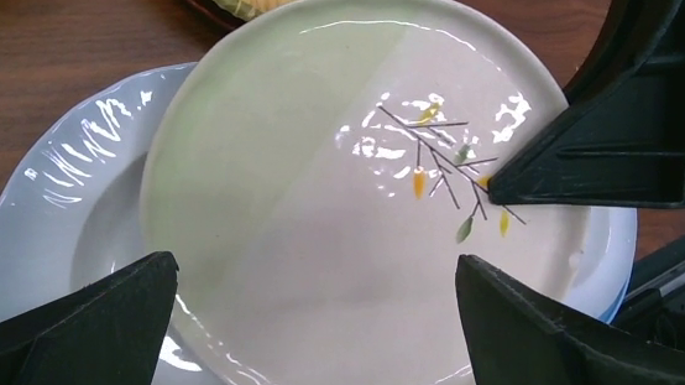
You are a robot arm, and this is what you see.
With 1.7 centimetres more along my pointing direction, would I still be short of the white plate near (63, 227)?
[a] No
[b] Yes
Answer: b
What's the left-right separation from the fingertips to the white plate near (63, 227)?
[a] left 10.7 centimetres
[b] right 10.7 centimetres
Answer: a
